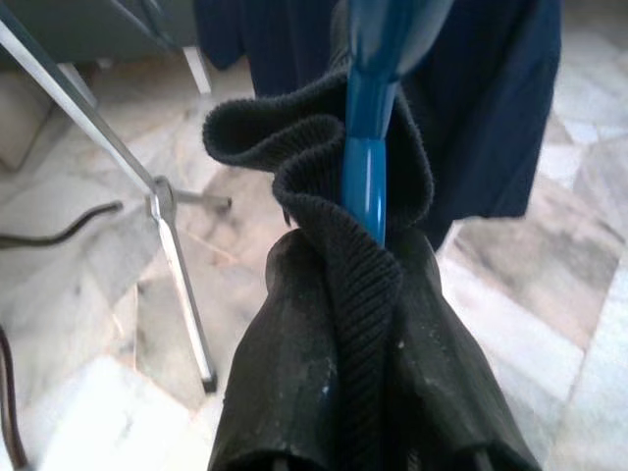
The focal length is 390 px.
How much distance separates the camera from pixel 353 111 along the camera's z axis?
68mm

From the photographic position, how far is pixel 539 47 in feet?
0.74

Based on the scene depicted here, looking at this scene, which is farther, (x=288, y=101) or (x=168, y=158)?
(x=168, y=158)

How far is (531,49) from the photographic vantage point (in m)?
0.23

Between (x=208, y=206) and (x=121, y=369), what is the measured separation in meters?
0.42

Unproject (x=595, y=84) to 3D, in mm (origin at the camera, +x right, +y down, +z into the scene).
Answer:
(803, -437, 1111)

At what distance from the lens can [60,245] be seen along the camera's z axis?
96.2cm

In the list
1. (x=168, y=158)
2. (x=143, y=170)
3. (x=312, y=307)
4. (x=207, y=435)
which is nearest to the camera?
(x=312, y=307)

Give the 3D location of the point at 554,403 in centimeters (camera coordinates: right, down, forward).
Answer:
(42.0, 29.0, 67.9)

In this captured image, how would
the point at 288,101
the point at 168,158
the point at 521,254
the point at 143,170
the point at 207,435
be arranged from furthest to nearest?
the point at 168,158
the point at 521,254
the point at 207,435
the point at 143,170
the point at 288,101

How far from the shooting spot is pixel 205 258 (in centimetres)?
89.9

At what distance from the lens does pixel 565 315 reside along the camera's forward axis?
76.2 centimetres

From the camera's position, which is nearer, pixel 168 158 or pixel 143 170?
pixel 143 170

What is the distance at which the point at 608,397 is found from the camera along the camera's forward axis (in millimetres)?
678

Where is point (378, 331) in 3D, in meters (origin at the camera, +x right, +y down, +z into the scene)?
(0.009, 0.014, 0.058)

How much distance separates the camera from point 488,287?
0.81 meters

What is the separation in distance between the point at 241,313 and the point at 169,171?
0.49 metres

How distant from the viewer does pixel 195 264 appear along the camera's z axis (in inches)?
35.16

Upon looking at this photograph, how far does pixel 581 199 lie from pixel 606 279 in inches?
8.11

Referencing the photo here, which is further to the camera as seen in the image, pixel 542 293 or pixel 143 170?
pixel 542 293

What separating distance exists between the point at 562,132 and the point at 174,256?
39.74 inches

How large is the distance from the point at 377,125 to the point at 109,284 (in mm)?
955

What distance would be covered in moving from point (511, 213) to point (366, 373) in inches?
13.82
